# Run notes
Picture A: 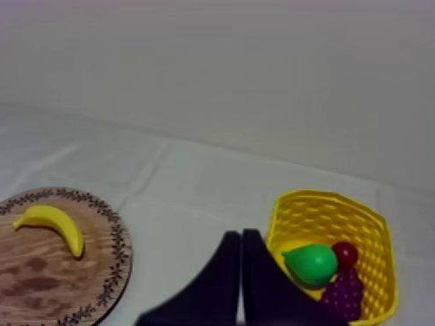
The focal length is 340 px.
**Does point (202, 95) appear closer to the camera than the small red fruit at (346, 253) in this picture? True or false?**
False

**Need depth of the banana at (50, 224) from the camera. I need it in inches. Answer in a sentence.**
It's roughly 19.3 inches from the lens.

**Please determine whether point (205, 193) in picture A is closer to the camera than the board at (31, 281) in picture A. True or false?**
False

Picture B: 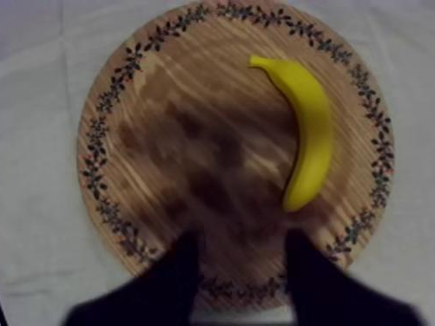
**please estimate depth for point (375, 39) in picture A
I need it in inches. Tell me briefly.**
Approximately 21.2 inches.

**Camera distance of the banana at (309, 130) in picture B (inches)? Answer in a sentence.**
That's 11.0 inches.

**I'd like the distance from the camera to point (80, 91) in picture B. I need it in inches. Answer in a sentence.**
It's roughly 12.2 inches from the lens.

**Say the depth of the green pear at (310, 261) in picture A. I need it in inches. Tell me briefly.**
Looks like 17.4 inches.

